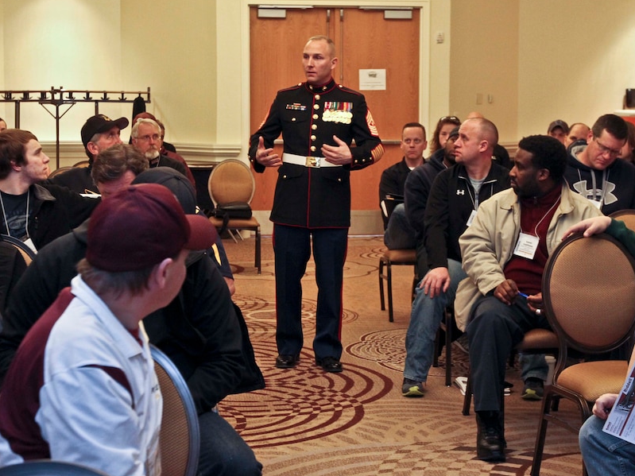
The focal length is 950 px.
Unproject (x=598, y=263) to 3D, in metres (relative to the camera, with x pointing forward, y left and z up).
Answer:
(3.79, -1.13, -0.10)

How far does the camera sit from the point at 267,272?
8.70 m

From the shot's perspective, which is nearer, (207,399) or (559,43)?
(207,399)

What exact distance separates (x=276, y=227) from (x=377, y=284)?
2703 mm

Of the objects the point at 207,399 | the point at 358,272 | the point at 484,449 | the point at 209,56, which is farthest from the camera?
the point at 209,56

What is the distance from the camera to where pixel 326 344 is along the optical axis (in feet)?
18.0

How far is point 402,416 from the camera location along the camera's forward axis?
181 inches

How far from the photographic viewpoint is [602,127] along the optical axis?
17.1ft

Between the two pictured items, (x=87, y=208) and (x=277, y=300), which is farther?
(x=277, y=300)

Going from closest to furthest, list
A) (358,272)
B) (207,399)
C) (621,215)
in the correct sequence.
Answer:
(207,399) → (621,215) → (358,272)

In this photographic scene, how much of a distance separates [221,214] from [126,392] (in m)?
7.11

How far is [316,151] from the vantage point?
553 centimetres

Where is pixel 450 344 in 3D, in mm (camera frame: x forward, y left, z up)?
(4995, -701, -563)

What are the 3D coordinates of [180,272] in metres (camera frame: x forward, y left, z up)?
(1.90, 0.27, -0.07)

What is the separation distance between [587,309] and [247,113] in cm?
798

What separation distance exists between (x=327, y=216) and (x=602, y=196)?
156 centimetres

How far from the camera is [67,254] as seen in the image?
2.57 meters

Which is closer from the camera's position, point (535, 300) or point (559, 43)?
point (535, 300)

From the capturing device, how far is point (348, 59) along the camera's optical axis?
1126 centimetres

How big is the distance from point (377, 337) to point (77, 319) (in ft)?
15.2

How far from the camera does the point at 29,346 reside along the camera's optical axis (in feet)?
5.84

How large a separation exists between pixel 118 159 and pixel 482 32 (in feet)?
29.2

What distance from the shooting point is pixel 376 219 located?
1159 cm
